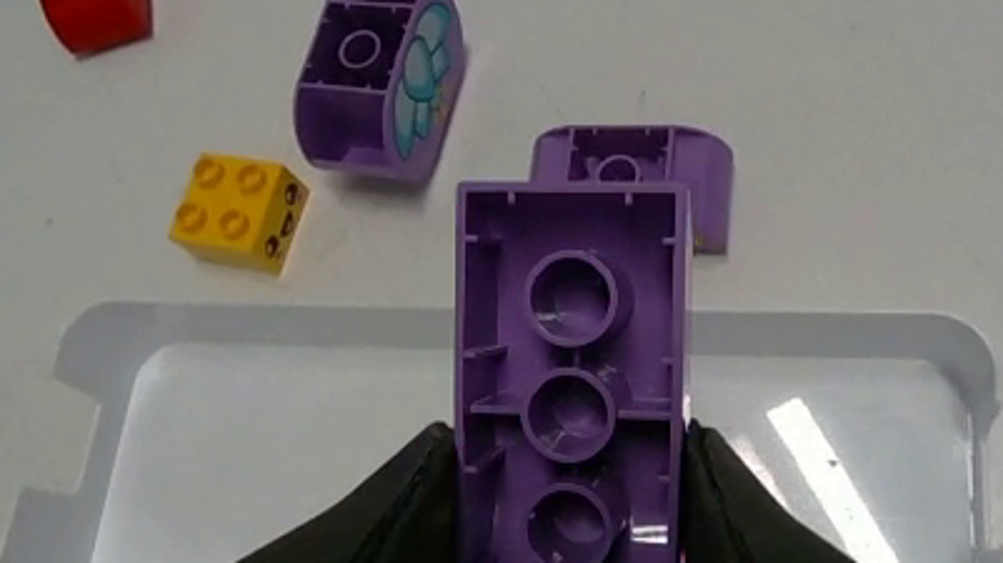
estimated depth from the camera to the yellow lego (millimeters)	307
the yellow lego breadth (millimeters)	36
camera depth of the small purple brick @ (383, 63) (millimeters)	295
